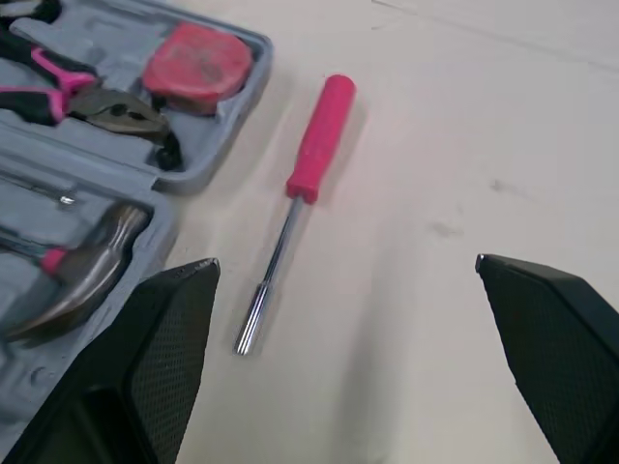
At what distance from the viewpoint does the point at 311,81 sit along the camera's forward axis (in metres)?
0.256

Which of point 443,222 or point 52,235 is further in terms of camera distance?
point 443,222

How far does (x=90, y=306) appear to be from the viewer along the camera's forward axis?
164 mm

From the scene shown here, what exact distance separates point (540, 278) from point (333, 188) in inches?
5.95

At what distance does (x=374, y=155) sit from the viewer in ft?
0.761

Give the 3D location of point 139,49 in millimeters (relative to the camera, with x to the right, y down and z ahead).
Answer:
(-106, -113, 237)

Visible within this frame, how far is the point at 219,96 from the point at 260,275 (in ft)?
0.345

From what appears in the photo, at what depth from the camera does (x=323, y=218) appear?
0.209 metres

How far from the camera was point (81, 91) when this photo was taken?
0.215 m

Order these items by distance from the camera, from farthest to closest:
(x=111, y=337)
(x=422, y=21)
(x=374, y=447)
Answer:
1. (x=422, y=21)
2. (x=374, y=447)
3. (x=111, y=337)

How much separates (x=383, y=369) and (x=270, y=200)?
0.105 meters

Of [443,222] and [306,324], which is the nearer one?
[306,324]

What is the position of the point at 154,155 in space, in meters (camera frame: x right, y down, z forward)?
(-0.083, -0.041, 0.204)

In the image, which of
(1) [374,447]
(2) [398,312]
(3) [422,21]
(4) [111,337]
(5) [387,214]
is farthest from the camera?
(3) [422,21]

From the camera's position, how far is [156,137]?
207mm

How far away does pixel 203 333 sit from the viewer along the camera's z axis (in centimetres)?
9.0

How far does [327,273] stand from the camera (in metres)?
0.196

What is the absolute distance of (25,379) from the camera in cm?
15.6

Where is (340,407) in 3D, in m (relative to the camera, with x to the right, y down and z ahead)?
(0.014, 0.078, 0.168)

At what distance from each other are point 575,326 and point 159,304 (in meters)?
0.074

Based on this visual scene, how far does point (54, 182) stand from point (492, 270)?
0.201 metres

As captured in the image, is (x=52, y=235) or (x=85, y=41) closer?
(x=52, y=235)

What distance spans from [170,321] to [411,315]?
143 mm
